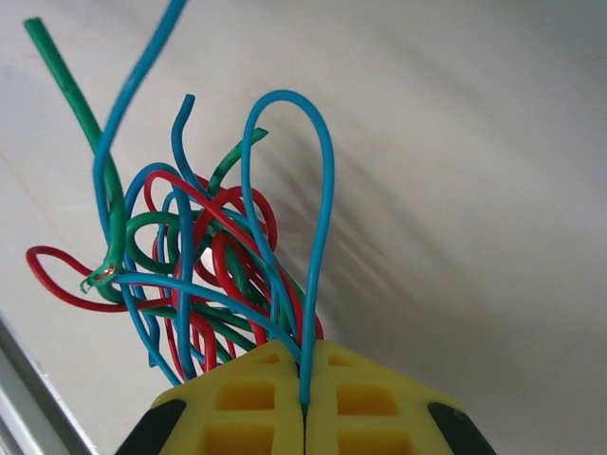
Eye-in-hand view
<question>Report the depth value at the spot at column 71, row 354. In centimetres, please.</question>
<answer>About 16.5 cm.</answer>
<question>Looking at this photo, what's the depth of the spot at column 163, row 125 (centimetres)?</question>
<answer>About 15.0 cm.</answer>
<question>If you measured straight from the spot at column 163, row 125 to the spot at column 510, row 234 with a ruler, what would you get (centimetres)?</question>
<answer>About 13.2 cm.</answer>
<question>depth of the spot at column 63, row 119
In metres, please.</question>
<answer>About 0.168 m.</answer>
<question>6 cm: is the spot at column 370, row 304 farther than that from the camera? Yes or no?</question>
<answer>Yes.</answer>
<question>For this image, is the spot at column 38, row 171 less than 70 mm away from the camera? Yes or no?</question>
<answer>No.</answer>
